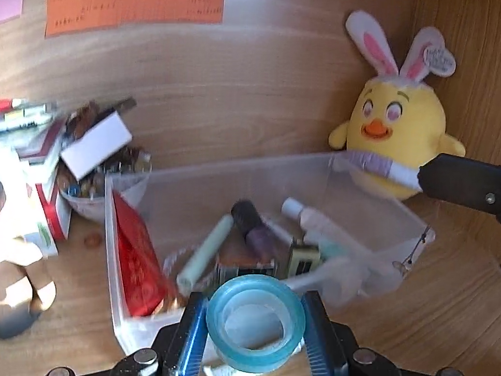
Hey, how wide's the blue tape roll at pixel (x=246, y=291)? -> 3.9 centimeters.
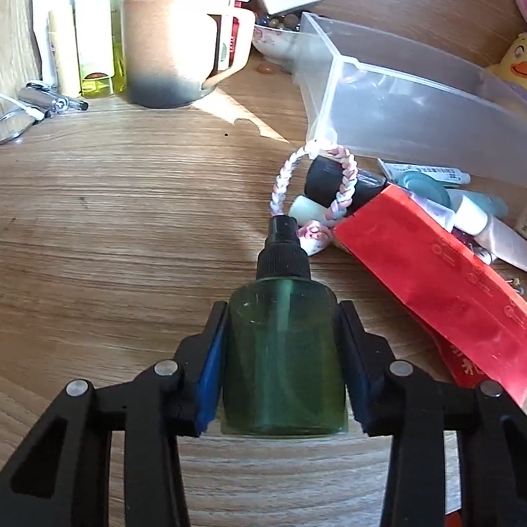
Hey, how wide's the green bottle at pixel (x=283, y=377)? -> 3.5 centimeters.
